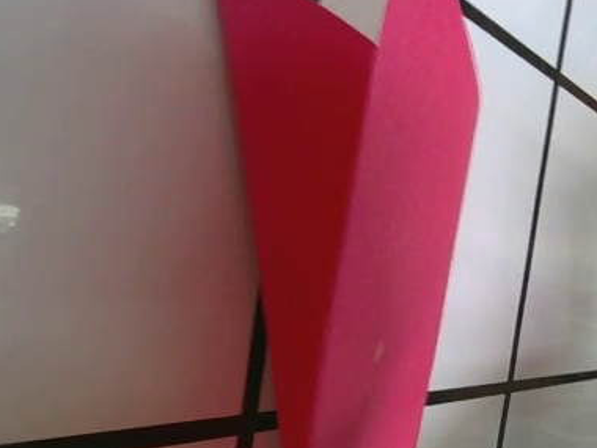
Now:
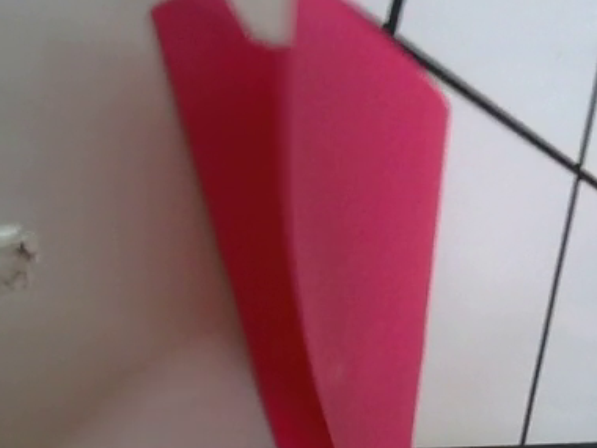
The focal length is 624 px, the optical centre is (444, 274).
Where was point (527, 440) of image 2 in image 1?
[515, 376]
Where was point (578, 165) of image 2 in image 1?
[556, 70]
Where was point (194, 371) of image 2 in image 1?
[120, 333]
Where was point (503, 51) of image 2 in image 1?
out of view
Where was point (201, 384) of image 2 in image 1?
[132, 347]
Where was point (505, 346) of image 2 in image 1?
[487, 278]
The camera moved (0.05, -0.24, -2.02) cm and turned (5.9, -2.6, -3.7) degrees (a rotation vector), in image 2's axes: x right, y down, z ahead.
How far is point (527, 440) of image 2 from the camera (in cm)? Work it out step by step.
Match in image 1: (515, 376)
Lens distortion: small
Without the rotation = (515, 376) rotated by (-5.9, 2.6, 3.7) degrees = (537, 450)
Parallax in x = 537 − 527 = 10 px
Pixels from centre = 537 − 444 = 93 px
Depth = (focal length × move right − pixels from centre × move ahead) / parallax = (624 × 0.05 − 93 × (-2.02)) / 10 = (31.2 − (-187.86)) / 10 = 219.06 / 10 = 21.9 cm
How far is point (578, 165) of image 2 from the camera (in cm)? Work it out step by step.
Match in image 1: (556, 70)
Lens distortion: small
Without the rotation = (556, 70) rotated by (-5.9, 2.6, 3.7) degrees = (593, 146)
Parallax in y = 146 − 165 = -19 px
Pixels from centre = 146 − 274 = -128 px
Depth = (focal length × move down − pixels from centre × move ahead) / parallax = (624 × (-0.24) − (-128) × (-2.02)) / (-19) = (-149.76 − 258.56) / (-19) = -408.32 / (-19) = 21.5 cm
